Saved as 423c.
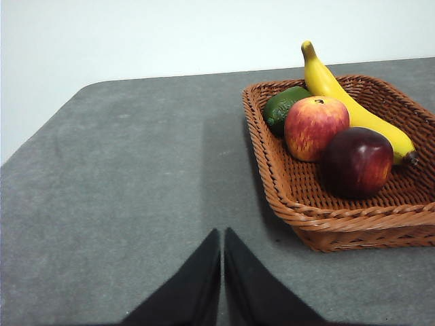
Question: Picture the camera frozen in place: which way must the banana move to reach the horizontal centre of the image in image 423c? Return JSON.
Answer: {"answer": "left"}

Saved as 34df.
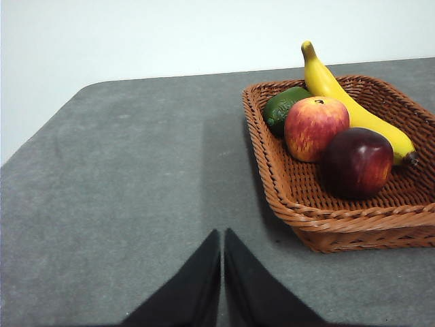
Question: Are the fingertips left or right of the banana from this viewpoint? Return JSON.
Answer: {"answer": "left"}

